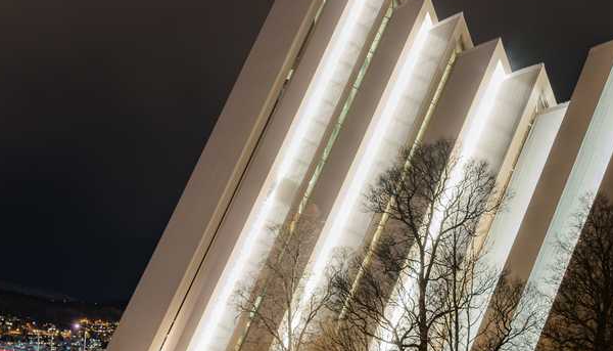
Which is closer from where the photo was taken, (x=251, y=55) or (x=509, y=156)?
(x=509, y=156)

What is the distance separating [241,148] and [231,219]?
3.14 meters

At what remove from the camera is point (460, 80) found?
135 feet

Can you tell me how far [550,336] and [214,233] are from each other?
74.3 feet

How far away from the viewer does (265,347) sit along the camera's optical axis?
38.3 meters

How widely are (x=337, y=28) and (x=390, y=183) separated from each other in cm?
1953

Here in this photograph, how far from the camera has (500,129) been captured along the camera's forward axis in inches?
1595

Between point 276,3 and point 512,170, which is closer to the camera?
point 512,170

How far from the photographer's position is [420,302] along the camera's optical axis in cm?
2541

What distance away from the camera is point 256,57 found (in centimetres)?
4919

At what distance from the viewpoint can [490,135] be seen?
4053cm

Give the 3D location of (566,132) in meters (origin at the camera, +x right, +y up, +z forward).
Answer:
(7.94, 1.32, 33.29)

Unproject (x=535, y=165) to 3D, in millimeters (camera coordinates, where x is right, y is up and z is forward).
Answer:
(8006, 367, 38122)

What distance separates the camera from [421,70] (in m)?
43.6

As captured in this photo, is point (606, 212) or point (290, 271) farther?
point (290, 271)

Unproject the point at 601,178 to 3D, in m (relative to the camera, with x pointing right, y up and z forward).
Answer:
(8.16, -0.07, 30.05)

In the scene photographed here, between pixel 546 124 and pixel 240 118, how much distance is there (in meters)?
14.4

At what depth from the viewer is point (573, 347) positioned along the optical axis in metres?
25.0

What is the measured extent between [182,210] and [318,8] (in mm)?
10490

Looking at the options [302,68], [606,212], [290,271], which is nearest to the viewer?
[606,212]

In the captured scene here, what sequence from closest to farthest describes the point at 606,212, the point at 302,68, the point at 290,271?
the point at 606,212 → the point at 290,271 → the point at 302,68

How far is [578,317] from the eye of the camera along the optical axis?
996 inches

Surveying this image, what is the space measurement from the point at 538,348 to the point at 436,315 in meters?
2.85
